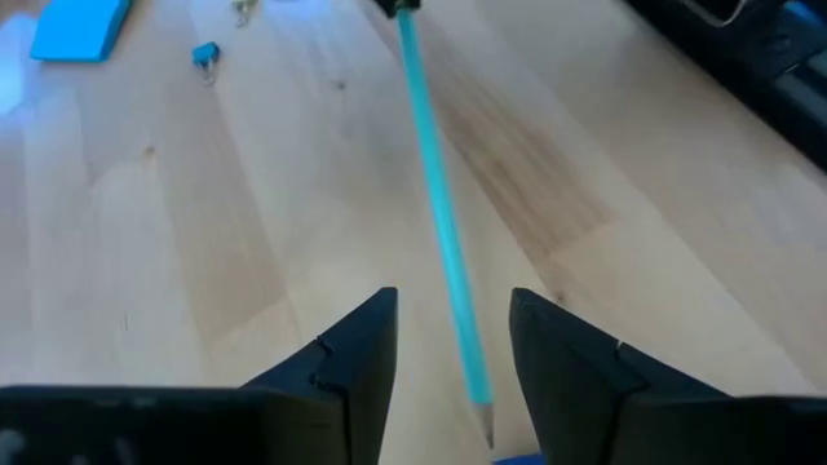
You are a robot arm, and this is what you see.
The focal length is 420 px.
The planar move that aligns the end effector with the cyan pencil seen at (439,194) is 0.1 centimeters to the left and 1.3 centimeters up.
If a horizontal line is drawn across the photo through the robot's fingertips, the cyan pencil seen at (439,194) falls above it.
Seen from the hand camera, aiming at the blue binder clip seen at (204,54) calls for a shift up.
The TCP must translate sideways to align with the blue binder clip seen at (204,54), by 13.6 centimeters to the left.
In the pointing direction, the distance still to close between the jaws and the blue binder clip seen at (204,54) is 17.1 centimeters.
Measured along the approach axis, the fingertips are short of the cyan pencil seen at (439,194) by 7.0 centimeters.
